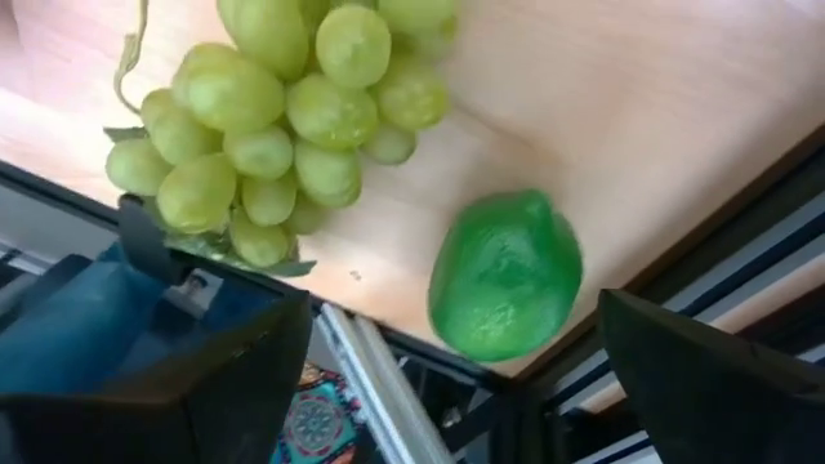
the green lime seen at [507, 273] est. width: 5 centimetres
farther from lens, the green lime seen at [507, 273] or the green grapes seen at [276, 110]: The green lime
